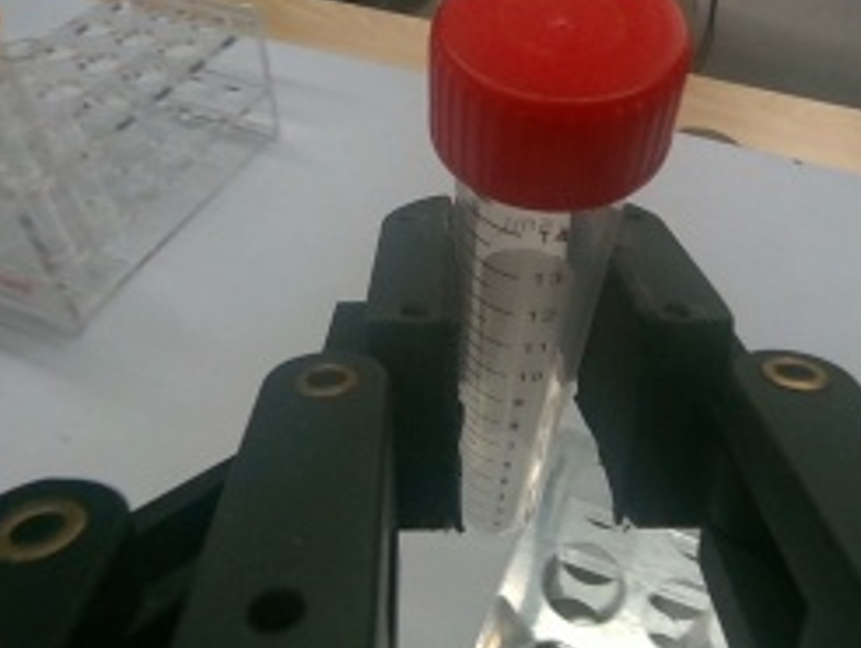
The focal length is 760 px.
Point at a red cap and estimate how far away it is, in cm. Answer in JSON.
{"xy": [558, 29], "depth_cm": 6.4}
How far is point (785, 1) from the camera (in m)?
2.073
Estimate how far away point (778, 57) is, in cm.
184.9
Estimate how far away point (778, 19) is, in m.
2.003
